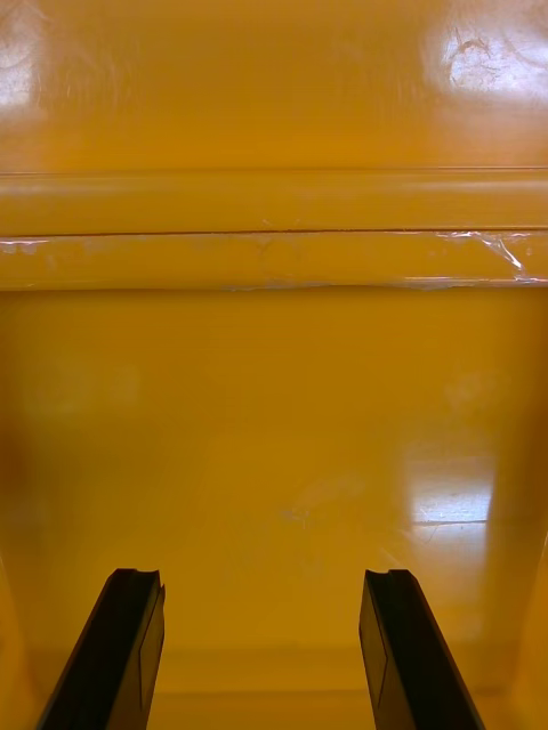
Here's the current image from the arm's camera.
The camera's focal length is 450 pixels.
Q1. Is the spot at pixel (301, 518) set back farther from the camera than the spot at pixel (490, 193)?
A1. Yes

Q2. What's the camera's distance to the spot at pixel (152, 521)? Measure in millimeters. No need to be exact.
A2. Roughly 235 mm from the viewpoint.

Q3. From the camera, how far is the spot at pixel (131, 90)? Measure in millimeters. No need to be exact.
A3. 169 mm.

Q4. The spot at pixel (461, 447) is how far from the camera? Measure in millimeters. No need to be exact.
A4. The camera is 223 mm from the spot at pixel (461, 447).

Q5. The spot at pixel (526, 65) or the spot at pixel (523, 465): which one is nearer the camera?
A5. Closer: the spot at pixel (526, 65)

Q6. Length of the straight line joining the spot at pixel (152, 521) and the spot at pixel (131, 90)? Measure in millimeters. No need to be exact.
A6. Close to 198 mm.

